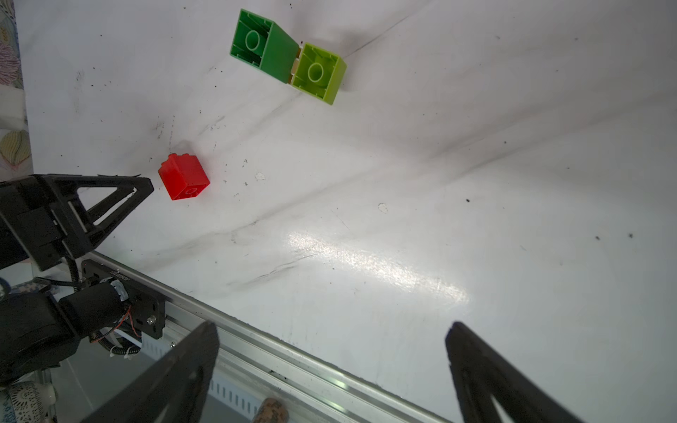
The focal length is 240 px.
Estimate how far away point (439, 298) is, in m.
0.214
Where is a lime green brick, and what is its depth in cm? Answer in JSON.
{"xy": [321, 69], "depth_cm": 19.0}
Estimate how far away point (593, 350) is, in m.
0.179
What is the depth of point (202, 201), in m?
0.300
